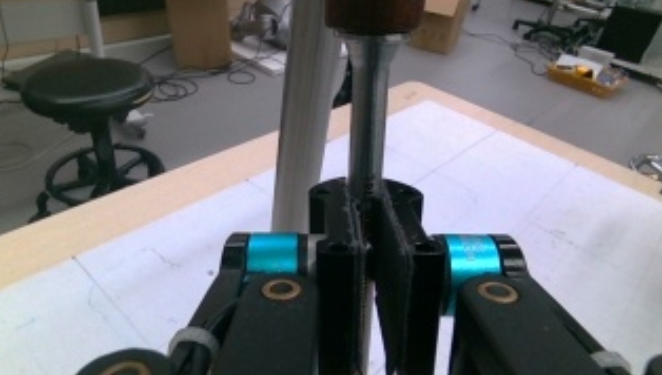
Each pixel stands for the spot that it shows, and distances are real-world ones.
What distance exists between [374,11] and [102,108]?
1.158 metres

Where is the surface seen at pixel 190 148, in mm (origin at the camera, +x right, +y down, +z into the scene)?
(-552, -153, 1785)

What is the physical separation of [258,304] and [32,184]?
1.719 meters

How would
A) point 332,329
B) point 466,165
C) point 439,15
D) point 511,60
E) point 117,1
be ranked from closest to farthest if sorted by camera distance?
1. point 332,329
2. point 466,165
3. point 117,1
4. point 439,15
5. point 511,60

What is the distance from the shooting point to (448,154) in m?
0.643

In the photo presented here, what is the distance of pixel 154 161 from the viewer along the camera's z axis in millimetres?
1517

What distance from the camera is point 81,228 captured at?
0.426 meters

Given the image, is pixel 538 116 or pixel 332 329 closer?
pixel 332 329

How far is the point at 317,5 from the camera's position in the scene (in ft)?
0.468

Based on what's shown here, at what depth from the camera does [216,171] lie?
0.534m

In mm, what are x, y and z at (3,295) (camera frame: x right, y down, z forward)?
(-261, 86, 351)

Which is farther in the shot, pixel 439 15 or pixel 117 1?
pixel 439 15

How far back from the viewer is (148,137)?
181.1cm

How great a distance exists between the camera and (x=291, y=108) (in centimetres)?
16.4

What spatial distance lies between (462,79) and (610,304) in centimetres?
262.8

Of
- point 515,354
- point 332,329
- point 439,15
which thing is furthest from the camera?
point 439,15

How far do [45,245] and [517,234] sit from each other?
477mm

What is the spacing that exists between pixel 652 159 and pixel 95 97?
2.324 meters

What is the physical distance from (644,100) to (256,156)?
325.0cm

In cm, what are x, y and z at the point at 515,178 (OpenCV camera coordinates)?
(24.5, -1.2, 61.7)

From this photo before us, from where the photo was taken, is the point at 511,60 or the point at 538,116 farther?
the point at 511,60

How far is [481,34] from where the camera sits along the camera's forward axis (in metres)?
3.818

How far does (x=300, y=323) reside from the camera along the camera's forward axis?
0.206ft
